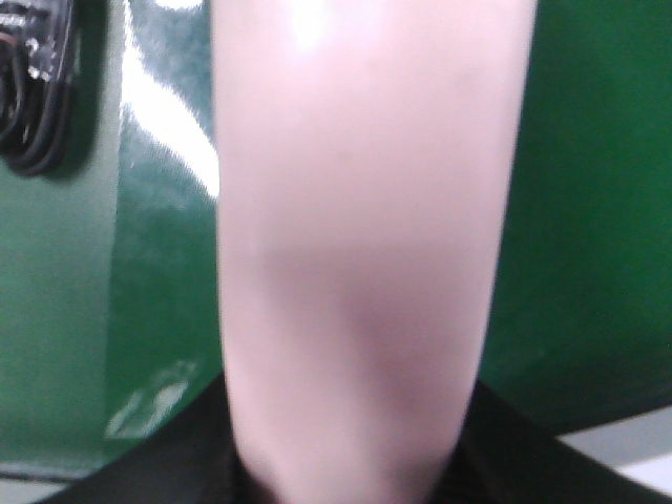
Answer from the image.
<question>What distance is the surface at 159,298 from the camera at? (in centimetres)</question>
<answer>25.1 centimetres</answer>
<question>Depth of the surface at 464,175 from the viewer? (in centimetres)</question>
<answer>6.6 centimetres</answer>
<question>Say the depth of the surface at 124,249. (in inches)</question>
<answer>9.8 inches</answer>
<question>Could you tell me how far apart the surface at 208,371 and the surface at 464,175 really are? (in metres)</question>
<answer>0.219 metres</answer>
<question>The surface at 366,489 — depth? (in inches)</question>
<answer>2.9 inches</answer>
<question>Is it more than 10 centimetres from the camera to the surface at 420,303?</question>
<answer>Nope</answer>
